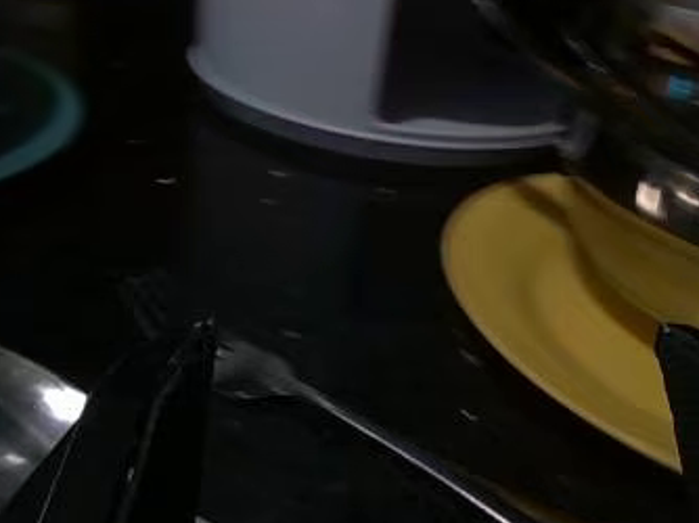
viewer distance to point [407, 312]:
11.7 in.
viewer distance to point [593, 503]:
8.8 in.
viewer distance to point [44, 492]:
3.0 in.
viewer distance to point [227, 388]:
9.7 in.
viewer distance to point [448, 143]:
16.9 in.
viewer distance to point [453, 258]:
11.9 in.
